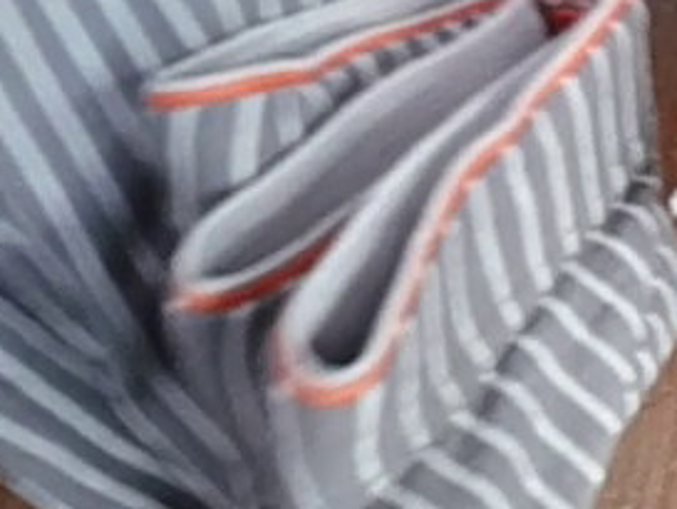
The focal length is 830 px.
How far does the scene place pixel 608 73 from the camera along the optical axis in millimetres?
106

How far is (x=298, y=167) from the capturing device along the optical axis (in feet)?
0.29

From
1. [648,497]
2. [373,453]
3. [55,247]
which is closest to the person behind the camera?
[373,453]

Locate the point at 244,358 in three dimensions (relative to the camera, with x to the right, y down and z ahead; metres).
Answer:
(-0.009, 0.010, 0.077)

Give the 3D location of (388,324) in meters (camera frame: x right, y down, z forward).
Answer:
(0.004, 0.006, 0.072)

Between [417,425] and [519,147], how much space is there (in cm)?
3.3

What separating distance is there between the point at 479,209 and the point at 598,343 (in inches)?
1.27

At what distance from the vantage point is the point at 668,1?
0.17 m

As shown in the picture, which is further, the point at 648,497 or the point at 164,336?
the point at 648,497

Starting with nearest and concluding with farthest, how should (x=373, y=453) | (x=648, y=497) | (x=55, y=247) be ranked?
1. (x=373, y=453)
2. (x=55, y=247)
3. (x=648, y=497)

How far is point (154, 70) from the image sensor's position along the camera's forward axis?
10.0 centimetres

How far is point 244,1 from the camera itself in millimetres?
105

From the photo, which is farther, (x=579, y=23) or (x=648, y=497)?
(x=648, y=497)

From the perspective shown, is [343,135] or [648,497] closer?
[343,135]

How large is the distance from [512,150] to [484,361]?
0.03 m

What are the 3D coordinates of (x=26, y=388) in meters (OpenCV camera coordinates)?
(-0.041, 0.018, 0.105)

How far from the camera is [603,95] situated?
0.347ft

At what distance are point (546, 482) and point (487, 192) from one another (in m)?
0.04

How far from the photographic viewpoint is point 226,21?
0.10 meters

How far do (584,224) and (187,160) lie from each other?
0.177 ft

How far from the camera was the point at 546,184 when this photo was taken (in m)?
0.10

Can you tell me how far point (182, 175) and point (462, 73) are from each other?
39 millimetres

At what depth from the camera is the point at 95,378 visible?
0.11 m
